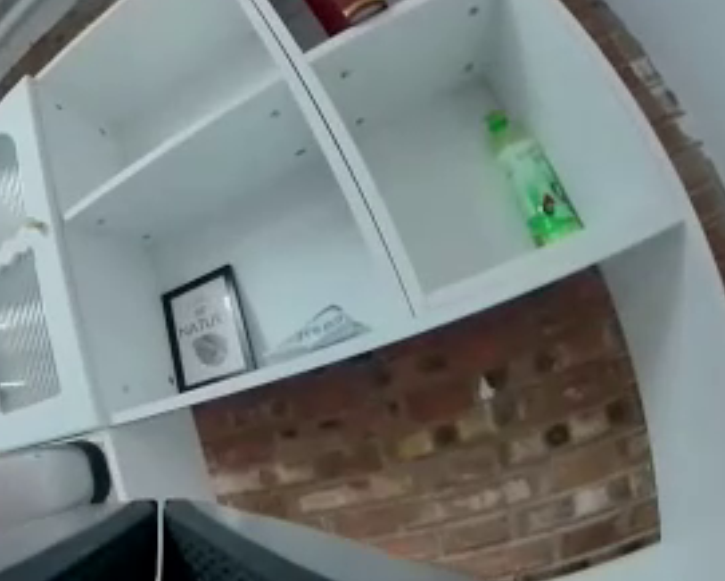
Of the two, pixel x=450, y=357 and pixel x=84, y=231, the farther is pixel x=450, y=357.
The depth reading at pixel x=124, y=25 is 21.5 inches.
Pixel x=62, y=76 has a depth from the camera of 21.8 inches.
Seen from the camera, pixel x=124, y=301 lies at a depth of 23.0 inches.
